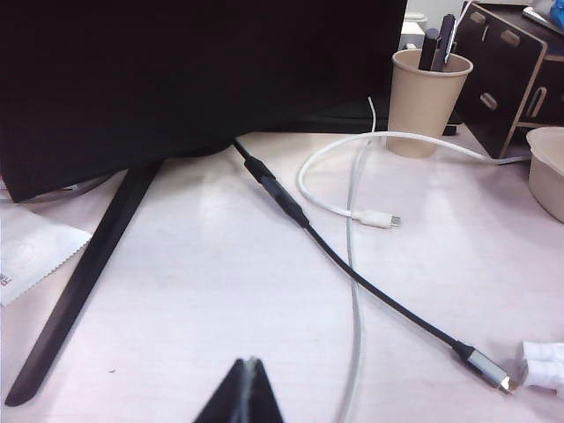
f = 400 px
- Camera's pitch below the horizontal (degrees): 38 degrees
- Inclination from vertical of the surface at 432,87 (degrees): 10 degrees
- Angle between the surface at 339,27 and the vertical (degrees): 4 degrees
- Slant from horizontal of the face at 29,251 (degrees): 1 degree
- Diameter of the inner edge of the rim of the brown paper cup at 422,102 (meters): 0.063 m
